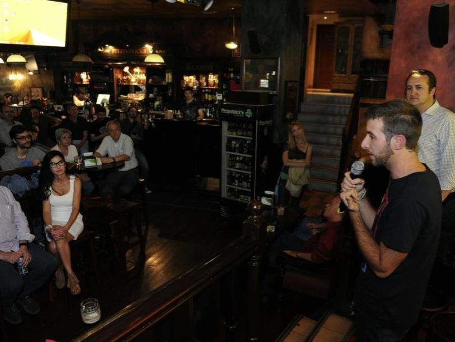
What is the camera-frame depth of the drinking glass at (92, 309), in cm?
227.1
